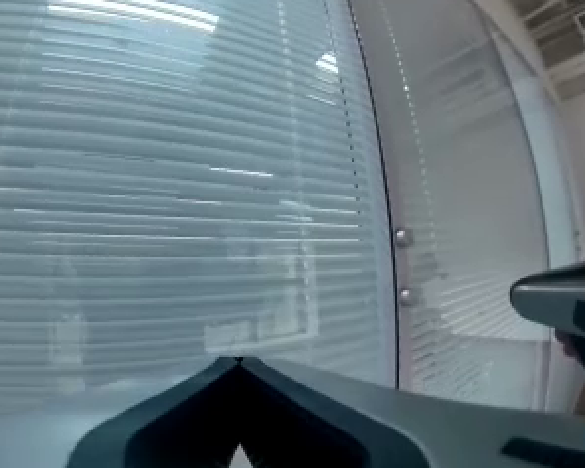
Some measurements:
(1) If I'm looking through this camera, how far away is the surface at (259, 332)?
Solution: 12.7 in.
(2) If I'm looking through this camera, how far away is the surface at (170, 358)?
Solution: 10.3 in.
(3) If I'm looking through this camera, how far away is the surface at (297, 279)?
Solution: 14.5 in.
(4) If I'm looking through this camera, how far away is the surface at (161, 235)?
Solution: 10.8 in.
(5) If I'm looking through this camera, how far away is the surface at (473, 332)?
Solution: 24.3 in.
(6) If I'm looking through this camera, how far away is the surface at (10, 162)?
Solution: 7.6 in.
